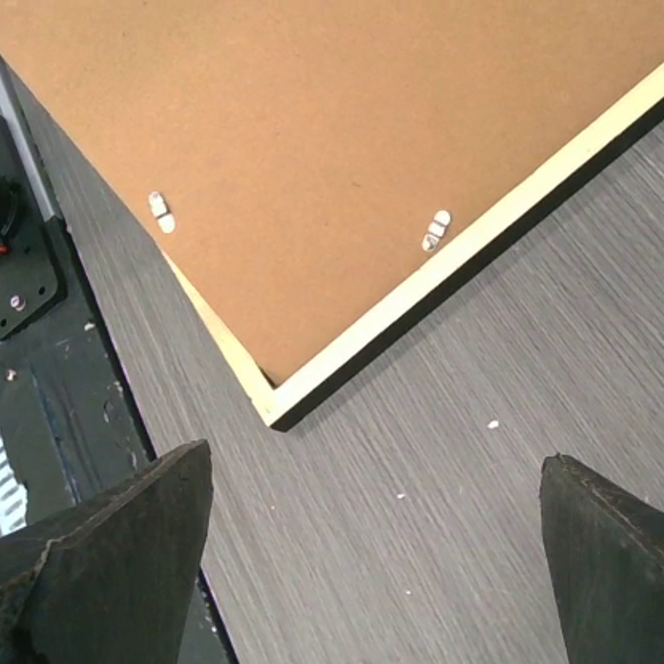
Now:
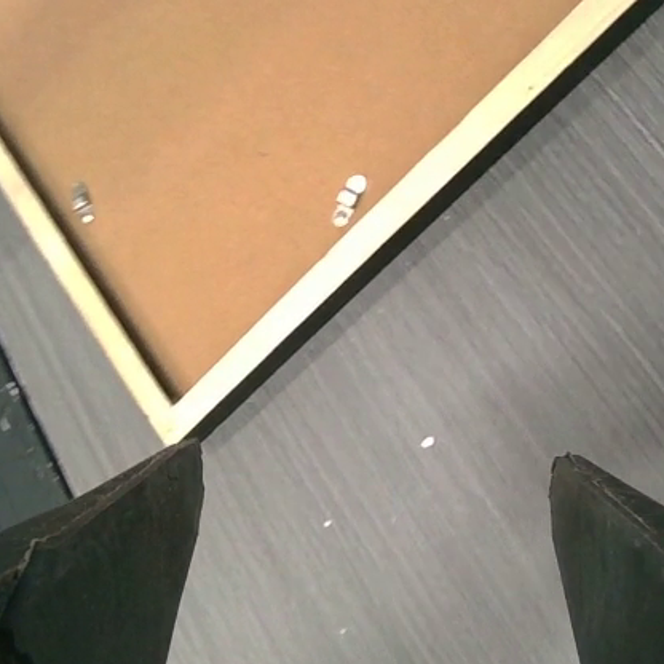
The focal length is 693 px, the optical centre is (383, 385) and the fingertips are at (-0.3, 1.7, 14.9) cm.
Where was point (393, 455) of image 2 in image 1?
[463, 436]
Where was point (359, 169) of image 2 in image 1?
[444, 206]
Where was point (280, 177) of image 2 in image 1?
[372, 206]
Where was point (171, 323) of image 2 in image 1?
[266, 324]
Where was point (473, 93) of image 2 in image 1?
[540, 154]
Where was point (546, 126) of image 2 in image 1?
[597, 182]
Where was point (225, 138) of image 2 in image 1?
[317, 167]
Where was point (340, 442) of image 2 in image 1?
[416, 426]
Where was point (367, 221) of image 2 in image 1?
[450, 247]
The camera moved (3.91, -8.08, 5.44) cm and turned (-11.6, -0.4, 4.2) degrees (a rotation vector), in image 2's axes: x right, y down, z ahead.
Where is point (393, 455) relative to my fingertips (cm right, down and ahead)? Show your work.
Match in image 1: (463, 436)
Lens distortion: small
Corrected for the turn = (463, 436) rotated by (11.6, 0.4, -4.2) degrees = (467, 289)
Parallax in y = 289 - 455 = -166 px
Pixels from centre = 289 - 385 = -96 px
Depth = (focal length * move down - pixels from centre * move ahead) / parallax = (693 * (-8.08) - (-96) * 5.44) / (-166) = (-5599.44 - (-522.24)) / (-166) = -5077.2 / (-166) = 30.6 cm
Right of the camera = (x - centre x) * depth / focal length = (393 - 383) * 30.6 / 693 = 0.4 cm
Down from the camera = (y - centre y) * depth / focal length = (455 - 385) * 30.6 / 693 = 3.1 cm
From the fingertips = (right, down, depth) - fingertips = (0.4, 3.1, 30.6) - (-0.3, 1.7, 14.9) = (0.7, 1.4, 15.7) cm
Would the fingertips close on that exact spot? no
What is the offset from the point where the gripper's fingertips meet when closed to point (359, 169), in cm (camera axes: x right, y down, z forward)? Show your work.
Match in image 1: (444, 206)
Lens distortion: small
Corrected for the turn = (444, 206) rotated by (11.6, 0.4, -4.2) degrees = (434, 41)
Parallax in y = 41 - 169 = -128 px
Pixels from centre = 41 - 385 = -344 px
Depth = (focal length * move down - pixels from centre * move ahead) / parallax = (693 * (-8.08) - (-344) * 5.44) / (-128) = (-5599.44 - (-1871.36)) / (-128) = -3728.08 / (-128) = 29.1 cm
Right of the camera = (x - centre x) * depth / focal length = (359 - 383) * 29.1 / 693 = -1.0 cm
Down from the camera = (y - centre y) * depth / focal length = (169 - 385) * 29.1 / 693 = -9.1 cm
From the fingertips = (right, down, depth) - fingertips = (-1.0, -9.1, 29.1) - (-0.3, 1.7, 14.9) = (-0.7, -10.8, 14.2) cm
Would the fingertips close on that exact spot? no
